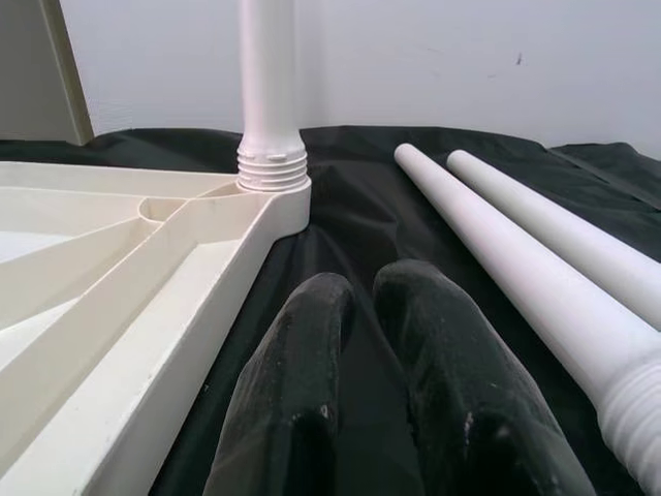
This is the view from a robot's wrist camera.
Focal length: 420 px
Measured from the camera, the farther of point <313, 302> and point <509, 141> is point <509, 141>.
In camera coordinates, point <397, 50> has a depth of 17.8 in.
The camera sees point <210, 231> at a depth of 10.7 in.
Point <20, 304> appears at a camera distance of 7.6 in.
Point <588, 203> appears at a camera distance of 15.1 in.
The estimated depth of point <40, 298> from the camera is 7.9 in.
